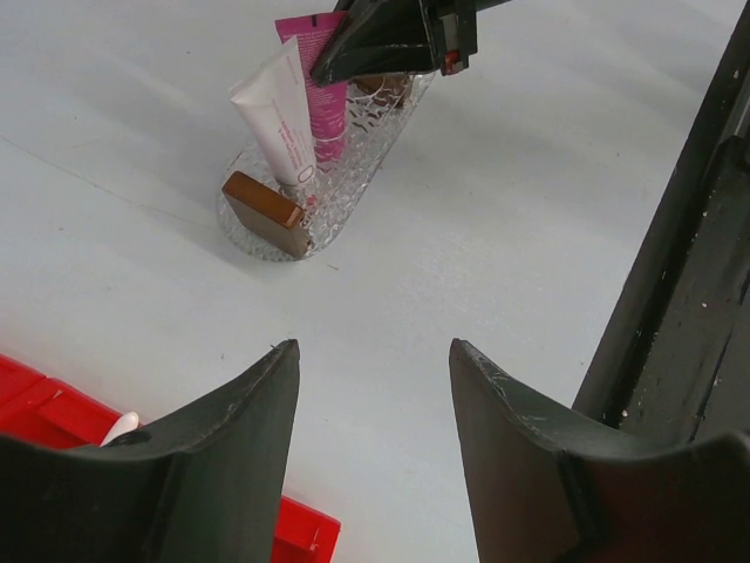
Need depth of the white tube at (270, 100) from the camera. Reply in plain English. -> Close to 26.0 centimetres.
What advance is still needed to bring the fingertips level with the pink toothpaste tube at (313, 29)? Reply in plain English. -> Roughly 21.0 centimetres.
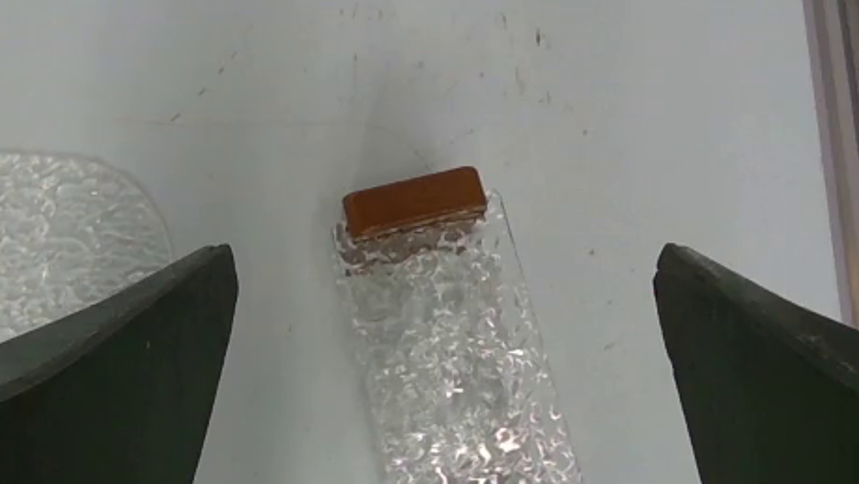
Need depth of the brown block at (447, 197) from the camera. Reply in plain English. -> Close to 31.6 centimetres.
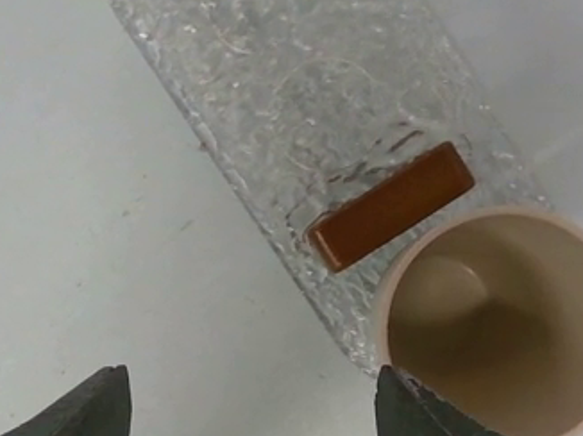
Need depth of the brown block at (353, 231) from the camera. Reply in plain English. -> Close to 24.3 centimetres.
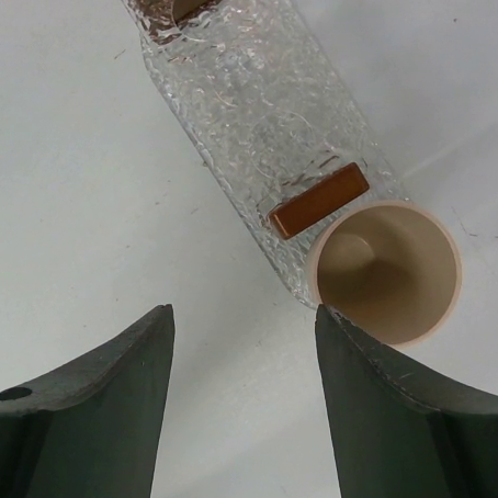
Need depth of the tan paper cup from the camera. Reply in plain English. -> Close to 30.8 centimetres.
